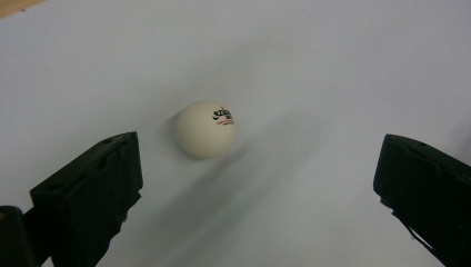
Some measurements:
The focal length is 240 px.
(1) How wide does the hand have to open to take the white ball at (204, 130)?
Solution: My estimate is 4.0 cm.
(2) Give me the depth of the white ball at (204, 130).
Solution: It's about 14.8 cm away.
